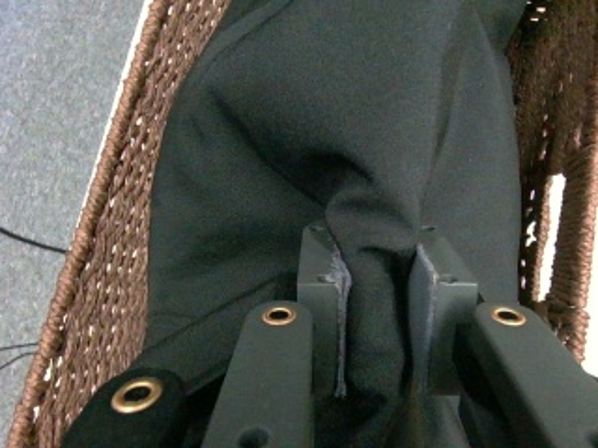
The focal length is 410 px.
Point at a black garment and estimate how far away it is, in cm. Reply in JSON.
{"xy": [342, 118], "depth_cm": 9.1}
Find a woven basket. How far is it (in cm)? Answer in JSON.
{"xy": [561, 43], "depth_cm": 25.8}
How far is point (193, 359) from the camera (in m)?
0.070
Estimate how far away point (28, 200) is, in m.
1.120
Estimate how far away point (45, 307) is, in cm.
106.3
